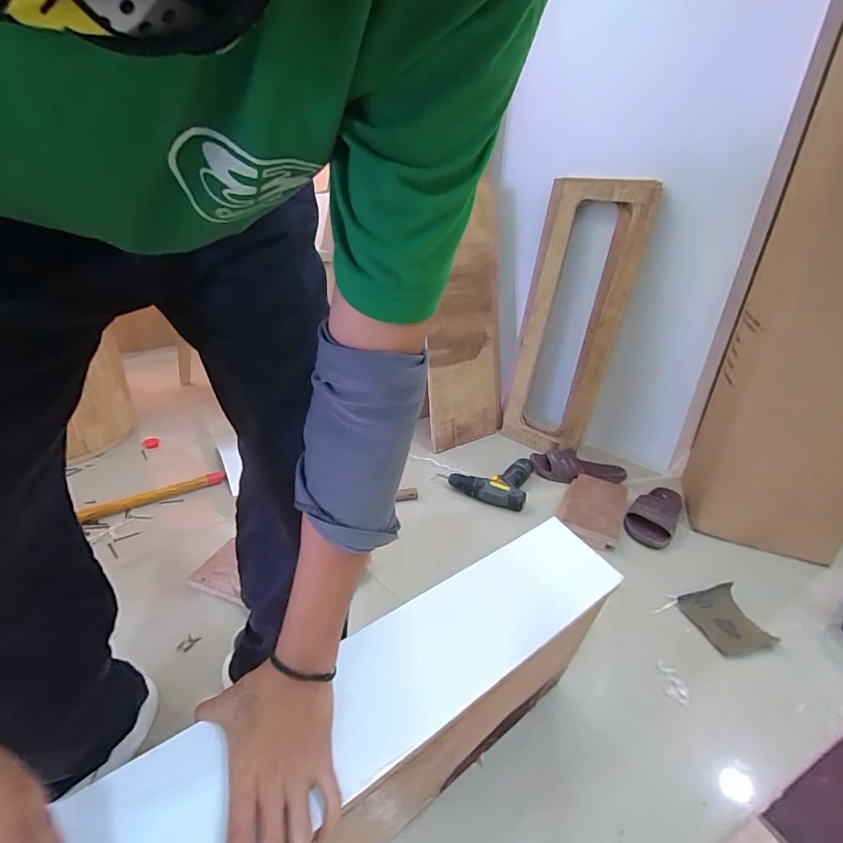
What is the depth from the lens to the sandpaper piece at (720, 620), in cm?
80.6
